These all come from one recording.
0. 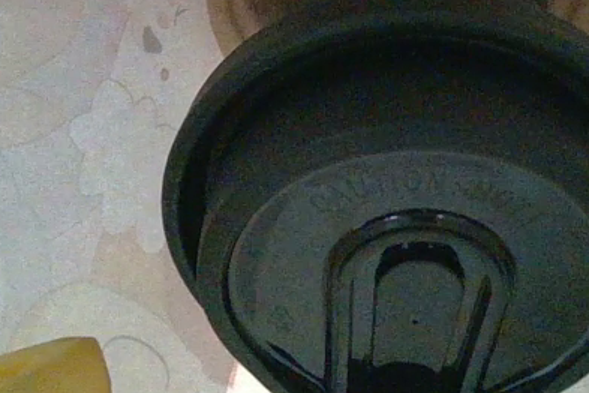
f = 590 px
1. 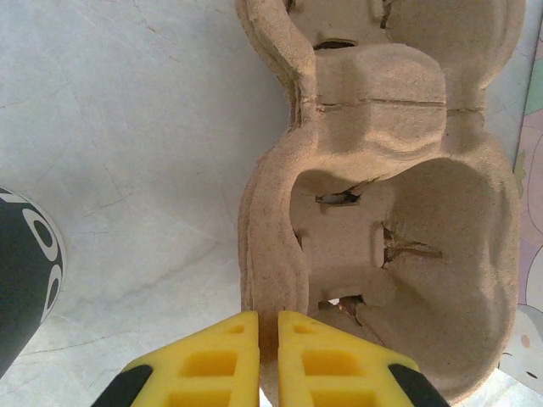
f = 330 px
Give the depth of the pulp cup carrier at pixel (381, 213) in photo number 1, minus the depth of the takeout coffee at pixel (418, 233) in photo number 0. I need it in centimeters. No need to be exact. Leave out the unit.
7
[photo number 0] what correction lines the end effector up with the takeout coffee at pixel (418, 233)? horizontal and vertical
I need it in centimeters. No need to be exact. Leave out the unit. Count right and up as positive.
[0, 2]
